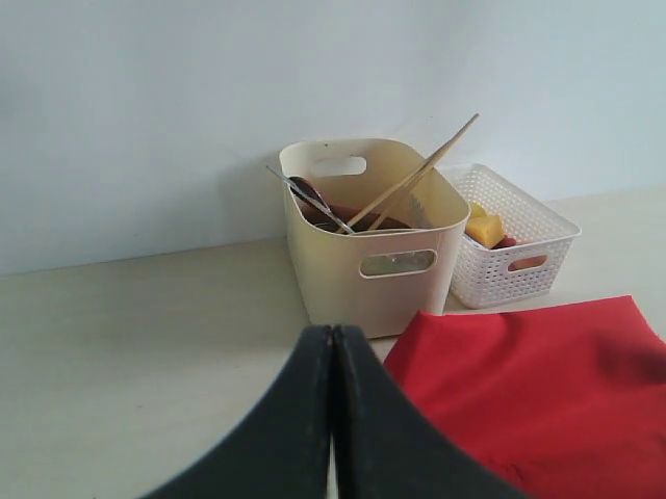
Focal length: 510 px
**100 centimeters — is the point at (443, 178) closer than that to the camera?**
Yes

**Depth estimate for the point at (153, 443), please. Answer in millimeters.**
442

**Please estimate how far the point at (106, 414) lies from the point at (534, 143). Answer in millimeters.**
667

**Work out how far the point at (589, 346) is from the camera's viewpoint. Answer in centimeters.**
50.6

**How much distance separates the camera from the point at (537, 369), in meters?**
0.489

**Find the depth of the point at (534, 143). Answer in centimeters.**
77.9

